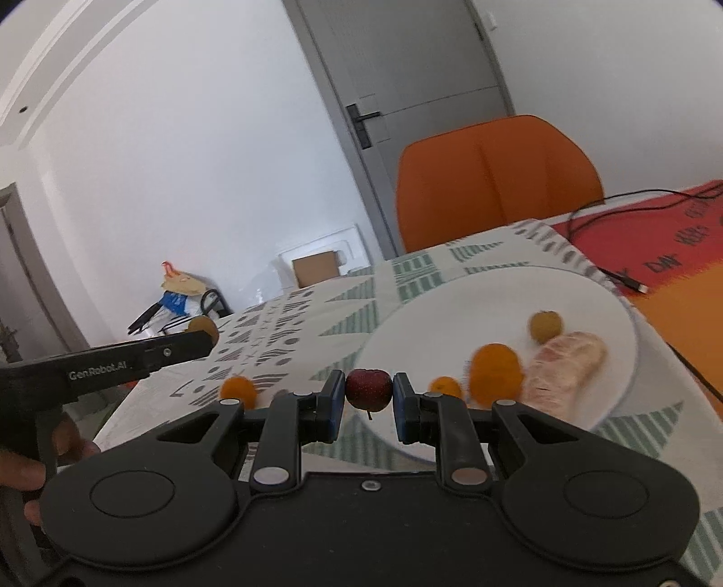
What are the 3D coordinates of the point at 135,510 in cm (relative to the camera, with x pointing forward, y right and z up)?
(3.8, -4.0, -3.6)

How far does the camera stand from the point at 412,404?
98 mm

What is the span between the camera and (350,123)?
147.9cm

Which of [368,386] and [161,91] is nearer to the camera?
[368,386]

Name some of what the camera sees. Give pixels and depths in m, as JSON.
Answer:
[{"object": "dark red fruit", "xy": [368, 389], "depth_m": 0.125}, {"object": "plate", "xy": [452, 307], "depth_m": 0.300}]

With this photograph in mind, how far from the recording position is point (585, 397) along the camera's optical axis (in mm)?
170

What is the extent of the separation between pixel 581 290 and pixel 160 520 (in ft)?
0.929

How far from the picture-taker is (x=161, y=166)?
159.0 centimetres

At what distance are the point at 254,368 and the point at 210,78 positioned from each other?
1.770m

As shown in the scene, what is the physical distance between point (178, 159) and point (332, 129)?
909 millimetres

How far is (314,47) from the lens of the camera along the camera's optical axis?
129.5 centimetres

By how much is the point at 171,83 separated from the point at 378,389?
2099 mm

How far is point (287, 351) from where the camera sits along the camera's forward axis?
0.379 meters

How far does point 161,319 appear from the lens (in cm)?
179.8

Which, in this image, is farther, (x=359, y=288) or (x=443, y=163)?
(x=443, y=163)

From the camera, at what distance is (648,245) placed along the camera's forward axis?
0.303m

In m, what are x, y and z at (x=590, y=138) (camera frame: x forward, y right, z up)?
(0.877, 0.746, 0.544)

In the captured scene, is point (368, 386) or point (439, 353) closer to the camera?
point (368, 386)
